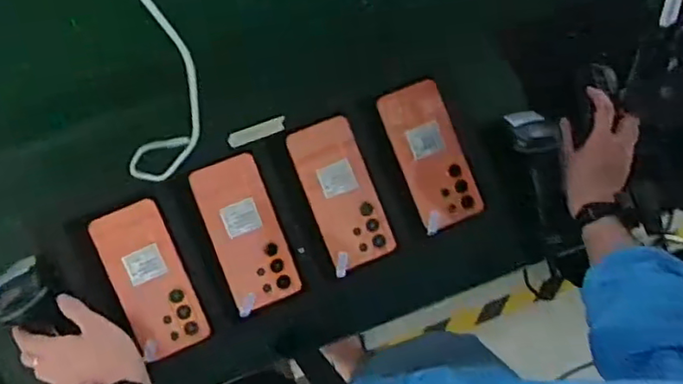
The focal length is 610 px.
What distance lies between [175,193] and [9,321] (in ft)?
0.713

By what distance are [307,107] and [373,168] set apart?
103mm

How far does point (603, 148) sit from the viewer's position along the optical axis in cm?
73.4

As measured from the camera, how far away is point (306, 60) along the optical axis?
68.5 cm

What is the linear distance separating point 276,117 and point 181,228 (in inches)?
6.45

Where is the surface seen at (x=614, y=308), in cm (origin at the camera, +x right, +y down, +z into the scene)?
(24.3, 10.4, 54.0)

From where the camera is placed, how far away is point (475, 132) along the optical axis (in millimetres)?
712

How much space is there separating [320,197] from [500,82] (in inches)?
10.11

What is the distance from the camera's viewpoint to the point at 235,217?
2.233 feet

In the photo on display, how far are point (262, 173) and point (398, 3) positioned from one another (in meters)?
0.250

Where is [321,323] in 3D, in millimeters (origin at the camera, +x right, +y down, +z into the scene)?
(-23, 148, 681)

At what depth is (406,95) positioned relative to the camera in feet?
2.285

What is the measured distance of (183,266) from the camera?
0.674 meters

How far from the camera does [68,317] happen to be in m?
0.633

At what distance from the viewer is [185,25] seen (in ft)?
2.118

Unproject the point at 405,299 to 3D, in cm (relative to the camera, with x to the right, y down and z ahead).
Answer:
(7.3, 12.3, 69.0)

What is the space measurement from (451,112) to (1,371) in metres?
0.604

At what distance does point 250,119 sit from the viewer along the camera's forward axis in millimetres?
679
